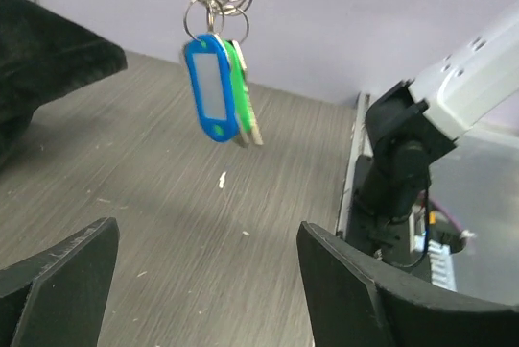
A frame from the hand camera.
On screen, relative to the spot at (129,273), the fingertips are higher.
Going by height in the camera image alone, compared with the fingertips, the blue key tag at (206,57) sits higher.
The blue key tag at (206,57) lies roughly 73 mm from the fingertips.
